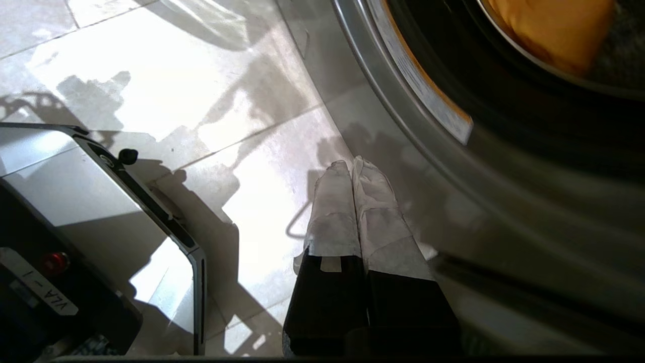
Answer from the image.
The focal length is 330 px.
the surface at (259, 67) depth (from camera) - 27.0 inches
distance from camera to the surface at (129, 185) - 17.0 inches
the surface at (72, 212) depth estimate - 17.0 inches
